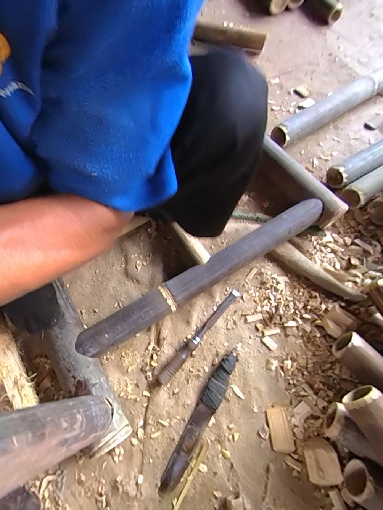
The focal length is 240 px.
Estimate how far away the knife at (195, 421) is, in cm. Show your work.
Edges: (234, 349), (166, 493)
True size across the line of sight ≈ 29.8 cm
Apparent size = √((234 − 166)² + (493 − 349)²) = 159 px
Distance = focal length × true size / apparent size = 240 × 29.8 / 159 = 45.0 cm
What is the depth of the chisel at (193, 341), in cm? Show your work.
Edges: (238, 291), (156, 385)
True size across the line of sight ≈ 26.7 cm
Apparent size = √((238 − 156)² + (385 − 291)²) = 125 px
Distance = focal length × true size / apparent size = 240 × 26.7 / 125 = 51.3 cm
